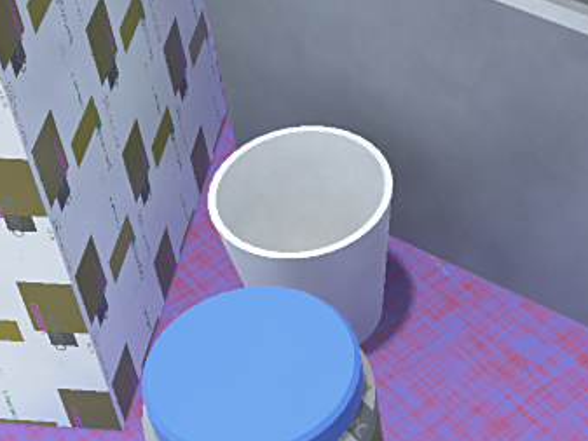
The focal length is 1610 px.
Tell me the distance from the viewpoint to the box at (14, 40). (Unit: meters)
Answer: Approximately 0.569 m
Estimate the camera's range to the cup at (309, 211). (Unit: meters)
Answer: Approximately 0.730 m
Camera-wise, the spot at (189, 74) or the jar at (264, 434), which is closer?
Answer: The jar at (264, 434)
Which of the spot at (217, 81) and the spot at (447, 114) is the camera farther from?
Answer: The spot at (217, 81)
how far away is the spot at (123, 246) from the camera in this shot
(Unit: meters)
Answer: Approximately 0.690 m
